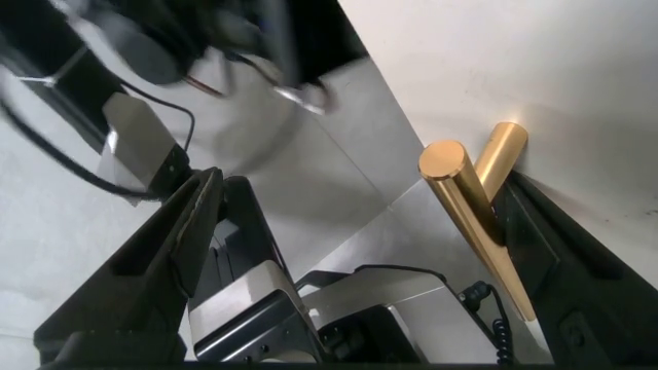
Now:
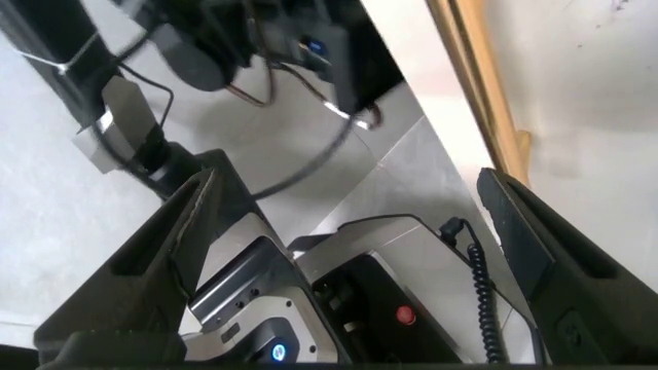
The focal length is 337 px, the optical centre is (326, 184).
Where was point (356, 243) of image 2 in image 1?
[373, 291]
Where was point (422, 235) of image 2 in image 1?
[444, 298]
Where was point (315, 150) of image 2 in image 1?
[341, 176]
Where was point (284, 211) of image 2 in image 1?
[302, 231]
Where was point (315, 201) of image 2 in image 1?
[334, 225]
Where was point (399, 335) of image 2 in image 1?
out of view
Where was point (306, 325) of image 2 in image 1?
out of view
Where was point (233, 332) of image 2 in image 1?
out of view
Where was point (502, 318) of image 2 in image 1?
out of view
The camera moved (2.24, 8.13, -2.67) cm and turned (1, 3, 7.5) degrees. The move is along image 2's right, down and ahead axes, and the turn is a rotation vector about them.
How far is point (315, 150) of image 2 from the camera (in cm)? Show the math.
Same point in image 1: (341, 176)
Lens distortion: small
Corrected for the turn = (341, 176) rotated by (-1, -3, -7.5) degrees = (323, 181)
Parallax in y = 181 - 150 = 31 px
Pixels from centre = 181 - 184 = -3 px
Depth = (focal length · move down - pixels from centre · move ahead) / parallax = (337 · 8.13 - (-3) · (-2.67)) / 31 = (2739.81 - 8.01) / 31 = 2731.8 / 31 = 88.1 cm
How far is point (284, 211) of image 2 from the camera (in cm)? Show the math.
Same point in image 1: (302, 231)
Lens distortion: small
Corrected for the turn = (302, 231) rotated by (-1, -3, -7.5) degrees = (291, 241)
Parallax in y = 241 - 211 = 30 px
Pixels from centre = 241 - 184 = 57 px
Depth = (focal length · move down - pixels from centre · move ahead) / parallax = (337 · 8.13 - 57 · (-2.67)) / 30 = (2739.81 - (-152.19)) / 30 = 2892 / 30 = 96.4 cm
